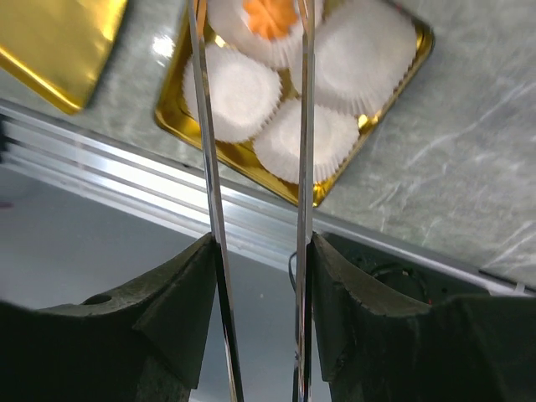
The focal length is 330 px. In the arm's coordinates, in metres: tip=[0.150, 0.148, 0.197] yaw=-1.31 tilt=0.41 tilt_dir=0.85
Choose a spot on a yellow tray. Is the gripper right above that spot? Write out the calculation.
Yellow tray: pixel (173, 117)
Spot straight below the gripper: (318, 117)
Error right in the image ≈ -0.129 m
Error up in the image ≈ 0.001 m
Image right, in the arm's axes = (cos(yaw), sin(yaw)) = (cos(-1.31), sin(-1.31)) = (0.258, -0.966)
Image up, in the arm's axes = (-sin(yaw), cos(yaw)) = (0.966, 0.258)
Move = error right × image right + error up × image up = -0.129 × (0.258, -0.966) + 0.001 × (0.966, 0.258) = (-0.032, 0.125) m
Goal = tip + move = (0.150, 0.148) + (-0.032, 0.125) = (0.118, 0.273) m
Distance to move = √((-0.032)² + 0.125²) = 0.129 m
Lined up (within 0.02 m)? 0.129 ≥ 0.02, so no
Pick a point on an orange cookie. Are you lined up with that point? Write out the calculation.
Orange cookie: pixel (272, 17)
Spot straight below the gripper: (318, 117)
Error right in the image ≈ -0.040 m
Error up in the image ≈ 0.083 m
Image right, in the arm's axes = (cos(yaw), sin(yaw)) = (cos(-1.31), sin(-1.31)) = (0.258, -0.966)
Image up, in the arm's axes = (-sin(yaw), cos(yaw)) = (0.966, 0.258)
Move = error right × image right + error up × image up = -0.040 × (0.258, -0.966) + 0.083 × (0.966, 0.258) = (0.070, 0.060) m
Goal = tip + move = (0.150, 0.148) + (0.070, 0.060) = (0.220, 0.208) m
Distance to move = √(0.070² + 0.060²) = 0.092 m
Lined up (within 0.02 m)? 0.092 ≥ 0.02, so no
